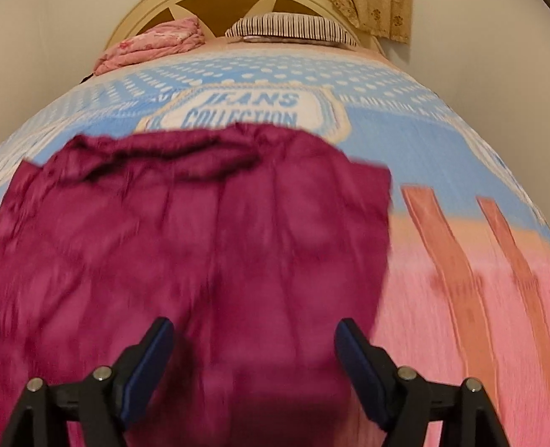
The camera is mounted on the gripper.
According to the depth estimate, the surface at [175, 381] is 101mm from the camera.
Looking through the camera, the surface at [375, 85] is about 532mm away.
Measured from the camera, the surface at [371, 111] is 394mm away.
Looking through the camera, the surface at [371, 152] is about 297mm away.
